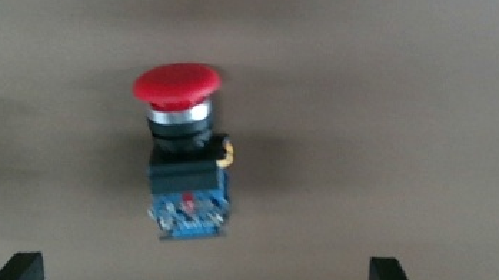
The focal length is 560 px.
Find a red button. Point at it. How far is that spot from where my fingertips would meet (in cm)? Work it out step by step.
Where the fingertips would meet: at (211, 270), depth ~ 16.4 cm
Red button: at (176, 87), depth ~ 24.0 cm
Forward = object depth - fingertip depth = 24.0 - 16.4 = 7.6 cm
Right of the fingertips ~ -2.0 cm
Down from the fingertips ~ -5.2 cm
Total distance = sqrt(forward**2 + right**2 + down**2) = sqrt(7.6**2 + (-2.0)**2 + (-5.2)**2) = 9.4 cm
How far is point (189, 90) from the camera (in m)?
0.24
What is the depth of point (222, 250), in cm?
29.5
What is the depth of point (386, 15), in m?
0.26
